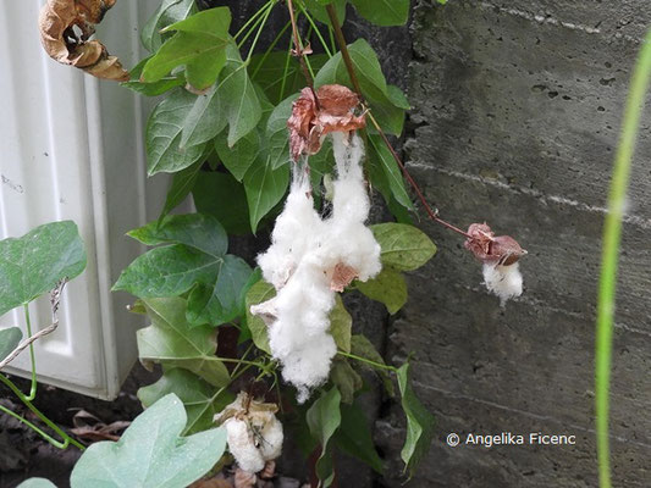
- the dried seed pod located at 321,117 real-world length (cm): 4.9
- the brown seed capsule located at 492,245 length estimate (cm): 3.7
